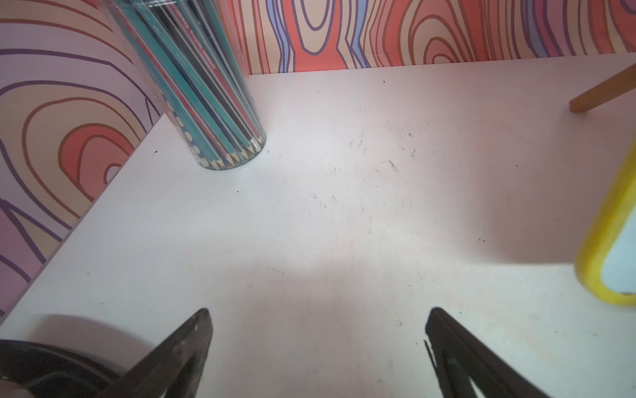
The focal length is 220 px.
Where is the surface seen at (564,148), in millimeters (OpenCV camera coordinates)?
(244, -45, 220)

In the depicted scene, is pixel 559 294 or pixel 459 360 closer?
pixel 459 360

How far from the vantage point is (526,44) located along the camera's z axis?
0.344m

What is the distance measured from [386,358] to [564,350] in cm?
10.3

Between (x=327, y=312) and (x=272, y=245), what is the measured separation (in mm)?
65

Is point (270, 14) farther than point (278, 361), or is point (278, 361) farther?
point (270, 14)

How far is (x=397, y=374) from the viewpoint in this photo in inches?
5.03

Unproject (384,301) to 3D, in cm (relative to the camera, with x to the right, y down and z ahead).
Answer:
(4.5, 6.7, 15.1)

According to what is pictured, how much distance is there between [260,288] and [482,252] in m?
0.166

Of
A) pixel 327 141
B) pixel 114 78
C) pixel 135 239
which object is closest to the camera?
pixel 135 239

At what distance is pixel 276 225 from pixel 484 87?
1.041ft

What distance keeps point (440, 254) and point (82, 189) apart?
401 millimetres

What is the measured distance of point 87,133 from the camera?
0.279 meters

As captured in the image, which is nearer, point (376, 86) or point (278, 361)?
point (278, 361)

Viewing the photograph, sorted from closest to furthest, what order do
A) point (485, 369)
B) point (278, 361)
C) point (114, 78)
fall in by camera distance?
point (485, 369) < point (278, 361) < point (114, 78)

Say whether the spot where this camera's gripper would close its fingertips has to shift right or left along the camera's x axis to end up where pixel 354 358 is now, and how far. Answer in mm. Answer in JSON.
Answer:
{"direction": "right", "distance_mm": 22}

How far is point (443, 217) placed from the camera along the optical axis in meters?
0.185

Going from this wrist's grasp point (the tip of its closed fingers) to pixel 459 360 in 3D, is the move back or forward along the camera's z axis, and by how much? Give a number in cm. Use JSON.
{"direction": "back", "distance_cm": 2.1}

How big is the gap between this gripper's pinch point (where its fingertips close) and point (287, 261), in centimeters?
8.1

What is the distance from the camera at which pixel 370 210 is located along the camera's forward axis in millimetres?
194

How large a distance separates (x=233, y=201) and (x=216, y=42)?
0.122 m

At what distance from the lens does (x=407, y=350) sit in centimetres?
13.4

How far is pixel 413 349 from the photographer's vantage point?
134 mm

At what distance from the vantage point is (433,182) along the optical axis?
0.681 ft

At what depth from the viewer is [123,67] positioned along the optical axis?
32.8 cm

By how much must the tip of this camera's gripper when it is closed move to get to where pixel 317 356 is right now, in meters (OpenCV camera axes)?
(-0.001, 0.041, 0.040)

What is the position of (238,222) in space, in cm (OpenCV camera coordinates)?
(-7.1, 2.1, 19.7)
